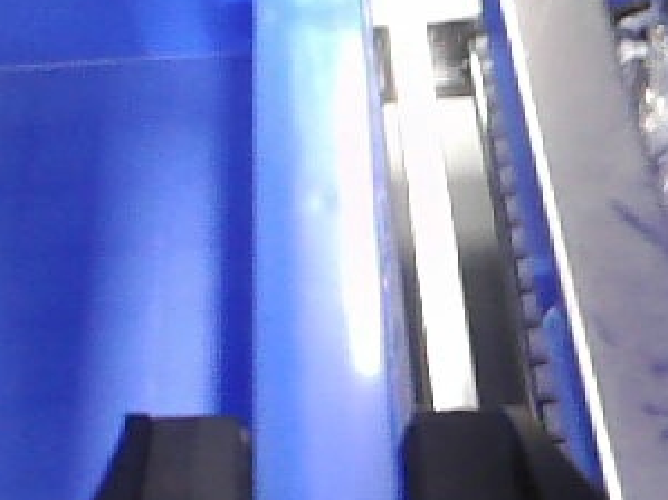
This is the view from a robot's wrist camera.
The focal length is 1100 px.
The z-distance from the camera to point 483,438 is 10.8 cm.
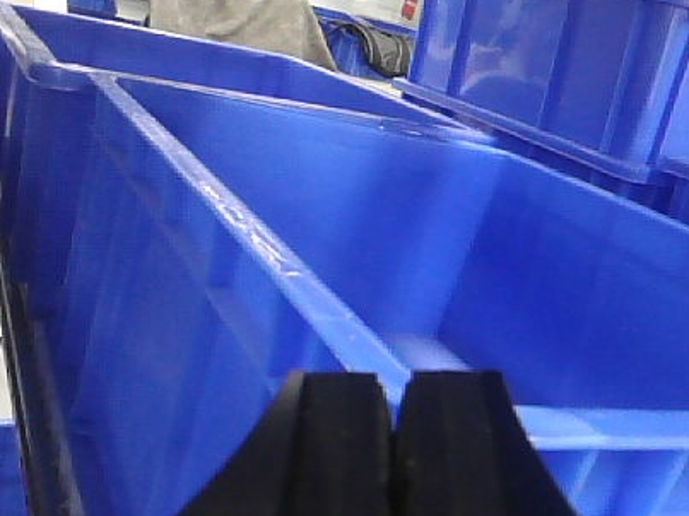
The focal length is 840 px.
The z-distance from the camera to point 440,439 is 9.6 cm.
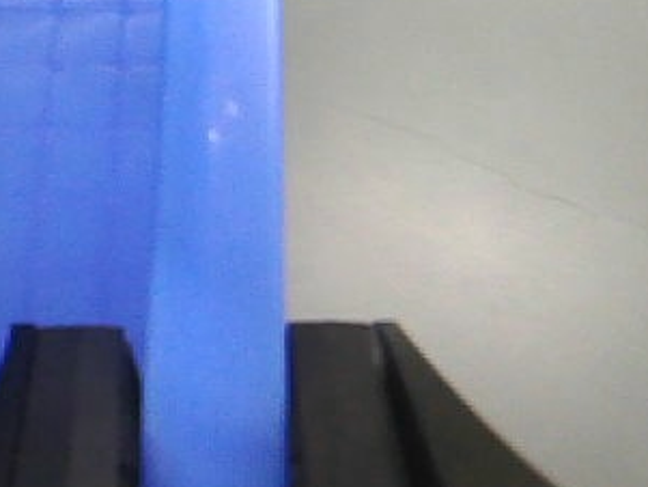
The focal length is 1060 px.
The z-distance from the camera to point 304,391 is 10.9 cm.
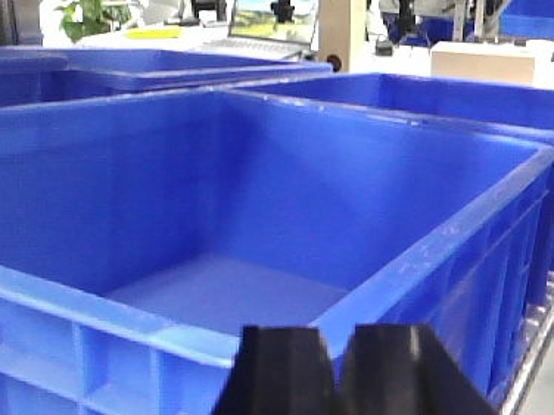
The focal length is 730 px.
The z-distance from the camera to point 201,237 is 64.7 cm.
